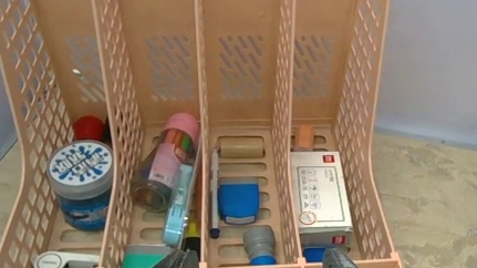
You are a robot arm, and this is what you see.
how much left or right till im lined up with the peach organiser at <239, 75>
1.7 inches to the left
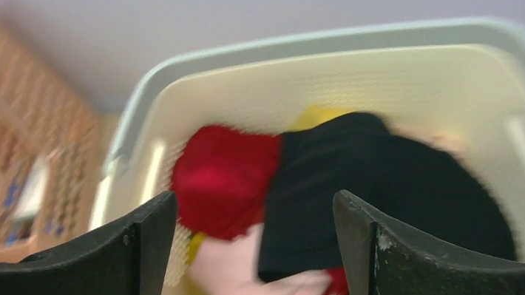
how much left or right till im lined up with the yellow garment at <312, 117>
2.7 inches to the right
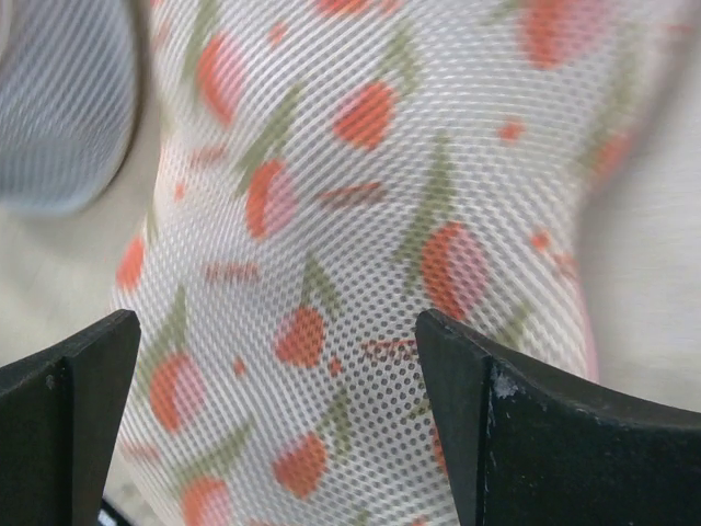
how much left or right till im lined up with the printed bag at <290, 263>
0.2 inches to the right
